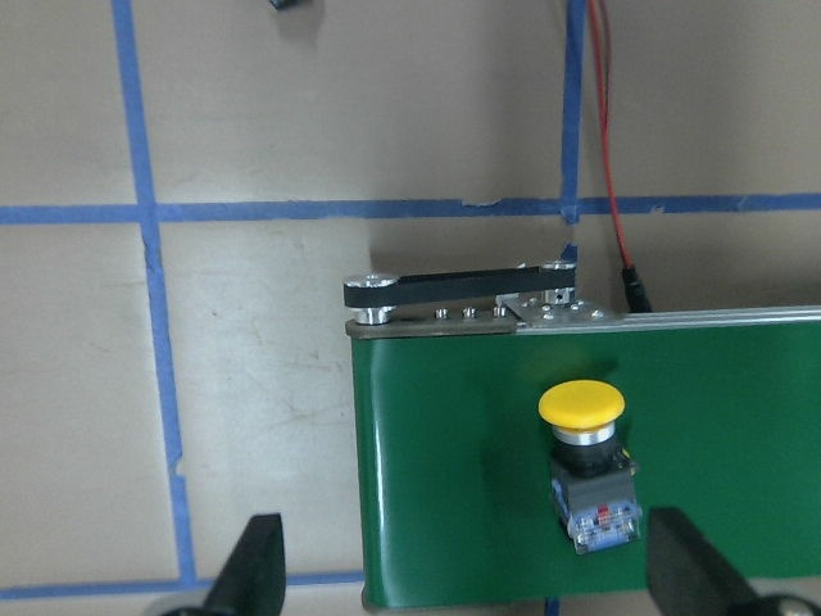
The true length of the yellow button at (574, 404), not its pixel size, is 3.9 cm.
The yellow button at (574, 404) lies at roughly 28.2 cm from the camera.
